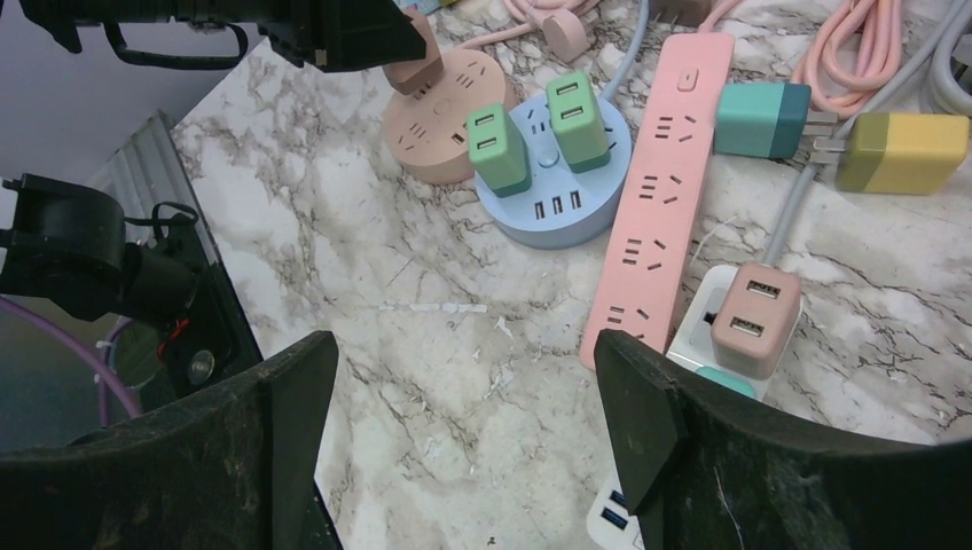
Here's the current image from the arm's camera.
<question>How far ahead of the fingertips, along the approach axis, is the pink power strip @ (x=639, y=283)? Answer in a sentence.</question>
<answer>Along where the gripper points, the separation between its tips and the pink power strip @ (x=639, y=283) is 9.5 cm.</answer>
<question>If the gripper moves 20 cm in the direction it points, is it still short of the olive-yellow USB charger plug @ (x=902, y=154), or not? (Y/N)</question>
<answer>N</answer>
<question>lateral offset of the teal charger @ (x=763, y=108) from the gripper fingers? Answer in a sentence.</question>
<answer>Centering the tool tip on the teal charger @ (x=763, y=108) calls for a sideways translation of 16.1 cm right.</answer>
<question>How far left/right must the TCP travel to sit in line with the pink power strip @ (x=639, y=283)? Answer in a sentence.</question>
<answer>Relative to the jaws, the side-to-side position of the pink power strip @ (x=639, y=283) is 9.2 cm right.</answer>
<question>Horizontal alignment with the olive-yellow USB charger plug @ (x=902, y=154) requires moving which way, left or right? Answer in a sentence.</question>
<answer>In this image, the olive-yellow USB charger plug @ (x=902, y=154) sits on the gripper's right.</answer>
<question>7 cm forward along the gripper axis — would that still leave it short of the teal charger @ (x=763, y=108)? (Y/N)</question>
<answer>Y</answer>
